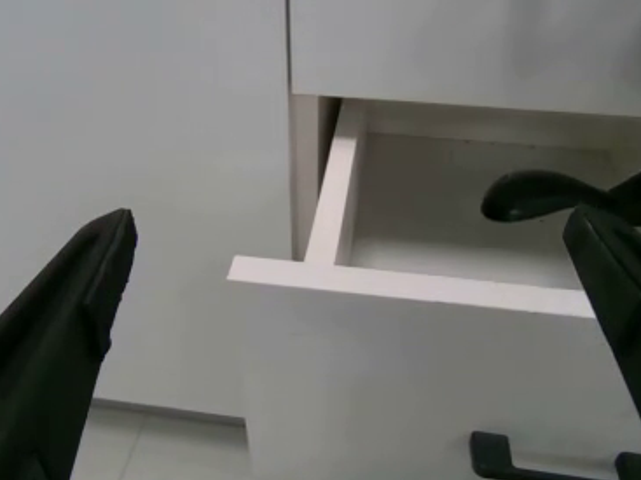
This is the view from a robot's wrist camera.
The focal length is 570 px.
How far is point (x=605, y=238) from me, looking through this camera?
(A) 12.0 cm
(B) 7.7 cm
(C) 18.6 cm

A

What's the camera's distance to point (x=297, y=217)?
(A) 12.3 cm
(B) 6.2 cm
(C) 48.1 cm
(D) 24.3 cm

C

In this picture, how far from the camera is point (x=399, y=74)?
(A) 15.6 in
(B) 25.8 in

A

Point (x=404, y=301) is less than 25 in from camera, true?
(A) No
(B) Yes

B

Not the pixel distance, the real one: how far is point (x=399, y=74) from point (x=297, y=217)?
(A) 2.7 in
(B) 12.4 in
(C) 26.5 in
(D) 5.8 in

D

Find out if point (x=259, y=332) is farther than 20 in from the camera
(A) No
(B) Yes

A

